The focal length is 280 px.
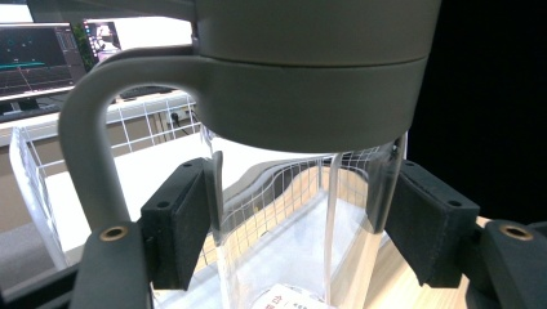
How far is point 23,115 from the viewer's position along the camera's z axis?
1.34 metres

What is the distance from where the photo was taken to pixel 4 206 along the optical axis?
1.18m

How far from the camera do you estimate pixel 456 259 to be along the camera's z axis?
0.07 m

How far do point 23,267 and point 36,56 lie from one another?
1122 millimetres

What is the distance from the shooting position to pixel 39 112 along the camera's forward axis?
4.445 ft

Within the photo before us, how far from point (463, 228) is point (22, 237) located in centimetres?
240.3

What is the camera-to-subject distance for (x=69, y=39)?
1.52 metres

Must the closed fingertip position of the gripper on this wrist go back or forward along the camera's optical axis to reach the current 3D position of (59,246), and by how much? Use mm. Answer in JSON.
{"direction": "forward", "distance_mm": 28}

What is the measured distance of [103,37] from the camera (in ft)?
5.27

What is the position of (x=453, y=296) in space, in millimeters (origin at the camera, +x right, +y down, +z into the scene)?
(210, 166, 324)

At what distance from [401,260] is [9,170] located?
150.7 cm

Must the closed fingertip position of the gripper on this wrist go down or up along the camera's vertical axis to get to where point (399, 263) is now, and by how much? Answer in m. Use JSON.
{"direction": "down", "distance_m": 0.142}

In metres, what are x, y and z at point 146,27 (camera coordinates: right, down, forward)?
(-0.785, -0.786, 1.717)

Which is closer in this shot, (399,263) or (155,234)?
(155,234)

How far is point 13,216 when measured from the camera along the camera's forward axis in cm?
120.4

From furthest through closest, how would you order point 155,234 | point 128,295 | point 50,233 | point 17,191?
point 17,191
point 50,233
point 155,234
point 128,295

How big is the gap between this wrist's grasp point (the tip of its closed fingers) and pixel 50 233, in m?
0.12

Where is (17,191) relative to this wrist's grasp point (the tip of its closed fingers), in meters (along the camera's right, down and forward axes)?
(-1.113, 0.150, 1.083)

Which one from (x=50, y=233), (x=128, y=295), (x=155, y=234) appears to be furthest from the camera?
(x=50, y=233)

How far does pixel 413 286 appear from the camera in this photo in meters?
0.34

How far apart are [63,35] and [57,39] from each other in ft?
0.13

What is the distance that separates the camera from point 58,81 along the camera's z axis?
152.9 cm

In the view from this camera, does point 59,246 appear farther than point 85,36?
No

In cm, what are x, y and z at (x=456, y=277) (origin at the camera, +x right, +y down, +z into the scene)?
(4.9, 3.3, 7.4)

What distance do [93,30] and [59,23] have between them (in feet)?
0.49

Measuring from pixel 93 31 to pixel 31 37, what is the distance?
28.2cm
